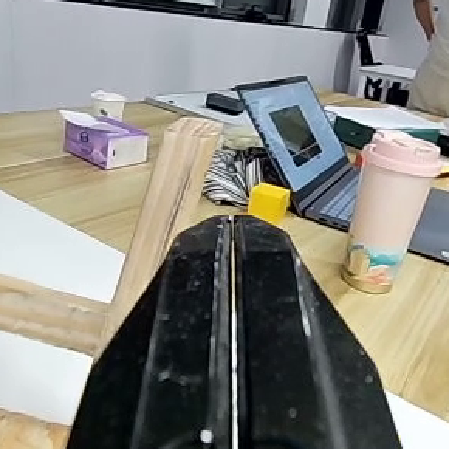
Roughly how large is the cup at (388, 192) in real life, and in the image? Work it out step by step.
Real size ≈ 16.8 cm
Edges: (351, 284), (411, 137)
Size in the image = √((411 − 351)² + (284 − 137)²) = 159 px
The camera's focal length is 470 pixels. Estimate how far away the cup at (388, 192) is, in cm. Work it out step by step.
Distance from the camera = focal length × real size / size in the image = 470 × 16.8 / 159 = 49.7 cm
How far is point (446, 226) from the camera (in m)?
0.688
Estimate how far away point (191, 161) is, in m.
0.167
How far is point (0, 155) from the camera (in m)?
0.744
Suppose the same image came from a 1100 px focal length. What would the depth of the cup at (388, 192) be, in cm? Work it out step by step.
Distance from the camera = focal length × real size / size in the image = 1100 × 16.8 / 159 = 116.2 cm
